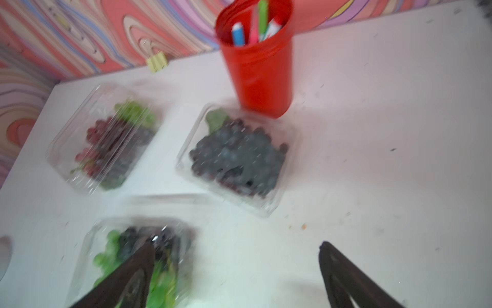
From the fingertips, the distance to the red pen cup near x=258, y=63 comes to 21.5 centimeters.
